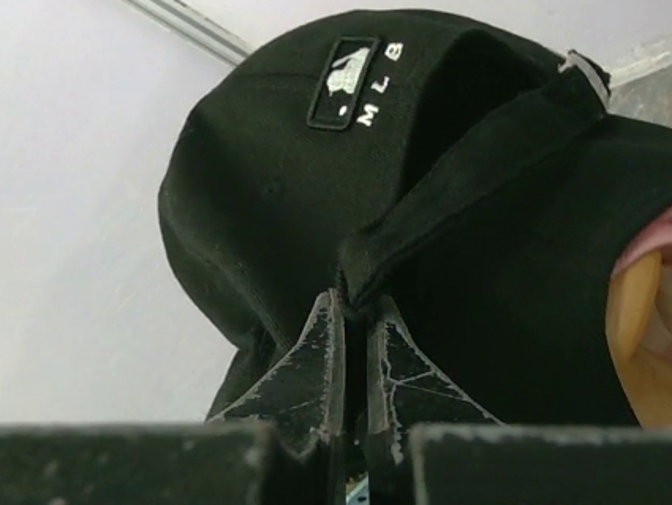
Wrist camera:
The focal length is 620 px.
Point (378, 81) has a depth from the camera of 18 cm.
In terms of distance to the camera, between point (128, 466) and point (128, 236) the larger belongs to point (128, 236).
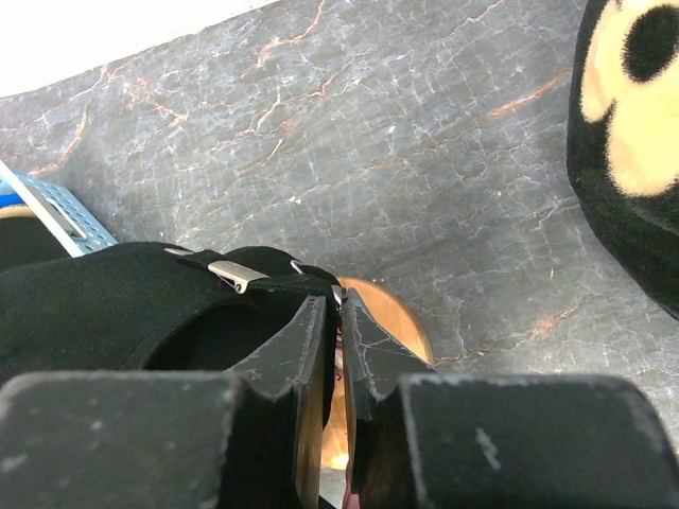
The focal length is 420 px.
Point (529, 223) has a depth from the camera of 31 cm.
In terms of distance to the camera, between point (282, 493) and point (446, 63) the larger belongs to point (446, 63).
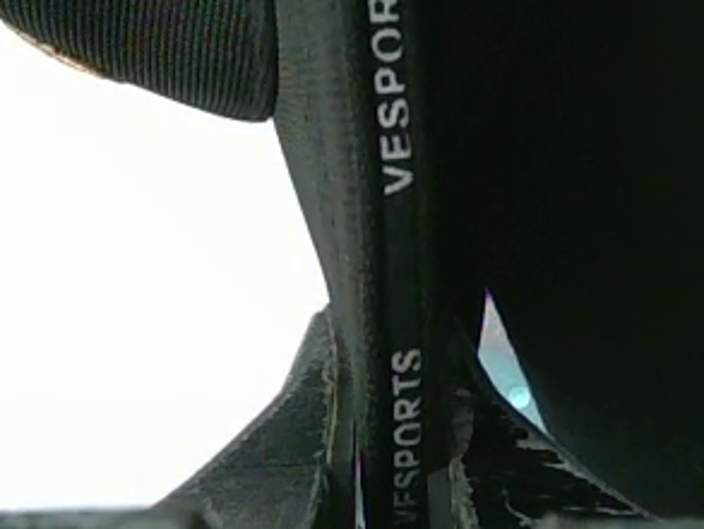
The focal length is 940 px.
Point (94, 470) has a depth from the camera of 85 cm.
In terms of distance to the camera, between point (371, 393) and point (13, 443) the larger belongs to point (13, 443).
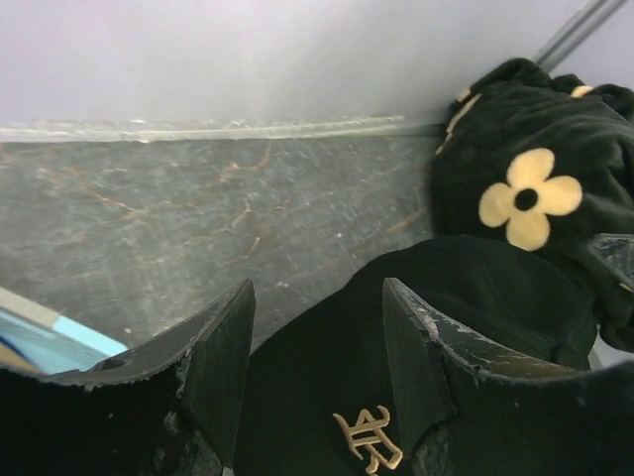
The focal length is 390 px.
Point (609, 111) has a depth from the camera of 45 cm.
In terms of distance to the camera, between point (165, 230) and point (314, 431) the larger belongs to point (165, 230).
